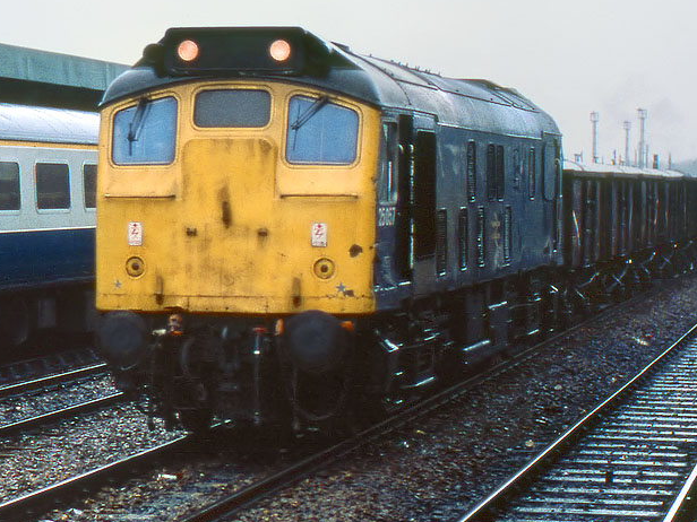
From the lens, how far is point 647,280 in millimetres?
32554

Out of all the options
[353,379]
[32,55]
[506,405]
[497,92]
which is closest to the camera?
[353,379]

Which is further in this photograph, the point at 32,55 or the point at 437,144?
the point at 32,55

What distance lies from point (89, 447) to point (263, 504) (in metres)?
2.64

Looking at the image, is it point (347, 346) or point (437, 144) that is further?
point (437, 144)

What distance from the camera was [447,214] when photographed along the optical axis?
517 inches

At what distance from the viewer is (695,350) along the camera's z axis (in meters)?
20.0

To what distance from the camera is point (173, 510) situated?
9750 millimetres

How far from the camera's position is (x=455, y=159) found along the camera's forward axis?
13.5m

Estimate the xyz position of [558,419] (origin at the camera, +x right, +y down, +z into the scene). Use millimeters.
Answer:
(2024, 1533, 13899)

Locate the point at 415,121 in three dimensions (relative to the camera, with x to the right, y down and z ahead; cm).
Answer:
(56, -116, 1211)

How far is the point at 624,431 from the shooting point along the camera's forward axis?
43.3ft

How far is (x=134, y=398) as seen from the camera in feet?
38.7

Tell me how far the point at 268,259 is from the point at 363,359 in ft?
4.03

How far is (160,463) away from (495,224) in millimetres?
5237

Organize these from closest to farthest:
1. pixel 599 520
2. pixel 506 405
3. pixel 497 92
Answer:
1. pixel 599 520
2. pixel 506 405
3. pixel 497 92

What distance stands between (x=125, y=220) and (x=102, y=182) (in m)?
0.41

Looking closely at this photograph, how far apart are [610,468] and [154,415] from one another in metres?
3.80

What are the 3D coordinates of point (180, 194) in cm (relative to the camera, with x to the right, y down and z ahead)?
(-132, -52, 1138)

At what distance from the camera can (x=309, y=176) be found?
11.2 meters

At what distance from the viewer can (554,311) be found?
20373 mm

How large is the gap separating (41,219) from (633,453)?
878 cm

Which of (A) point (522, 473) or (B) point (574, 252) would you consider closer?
(A) point (522, 473)
